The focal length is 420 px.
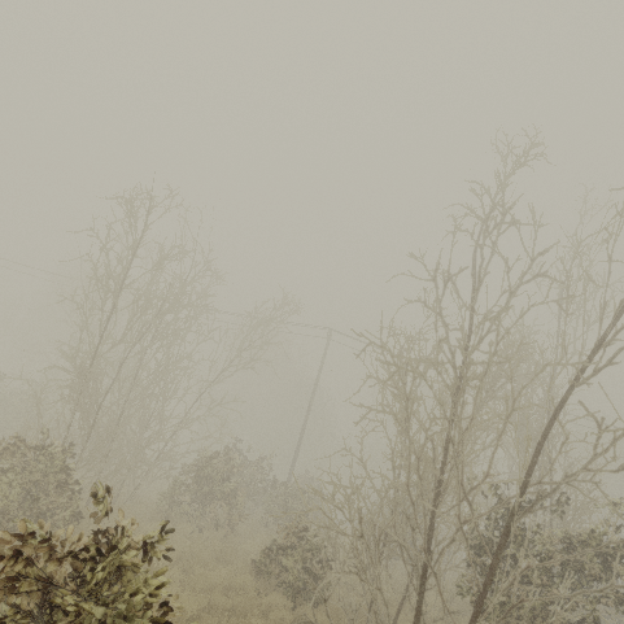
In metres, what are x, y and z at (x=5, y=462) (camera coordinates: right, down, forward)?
(-7.53, 3.78, 10.54)

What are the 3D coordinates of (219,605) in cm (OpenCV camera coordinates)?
(-205, 664, 937)

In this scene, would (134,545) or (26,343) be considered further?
(26,343)

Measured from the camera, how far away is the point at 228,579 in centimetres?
1092

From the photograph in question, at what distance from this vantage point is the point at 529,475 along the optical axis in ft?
21.6

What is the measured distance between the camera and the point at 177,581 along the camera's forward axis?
1016 cm

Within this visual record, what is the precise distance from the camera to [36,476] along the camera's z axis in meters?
10.1

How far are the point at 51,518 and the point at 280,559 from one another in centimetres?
596

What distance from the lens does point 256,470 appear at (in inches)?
884

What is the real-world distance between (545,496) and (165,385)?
1469 cm

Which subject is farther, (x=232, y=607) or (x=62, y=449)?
(x=62, y=449)

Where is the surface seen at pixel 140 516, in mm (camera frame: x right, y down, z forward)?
(-6415, 7819, 15870)

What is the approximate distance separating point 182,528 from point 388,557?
9.09 m

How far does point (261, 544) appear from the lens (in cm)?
1603

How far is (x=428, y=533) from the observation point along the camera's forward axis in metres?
7.17

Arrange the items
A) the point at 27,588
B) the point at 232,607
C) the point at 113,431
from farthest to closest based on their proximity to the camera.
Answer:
1. the point at 113,431
2. the point at 232,607
3. the point at 27,588

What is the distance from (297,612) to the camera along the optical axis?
10513 millimetres

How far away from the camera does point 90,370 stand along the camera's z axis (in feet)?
41.2

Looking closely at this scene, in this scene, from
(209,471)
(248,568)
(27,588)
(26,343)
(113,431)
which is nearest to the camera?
(27,588)

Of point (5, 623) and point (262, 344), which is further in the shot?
point (262, 344)
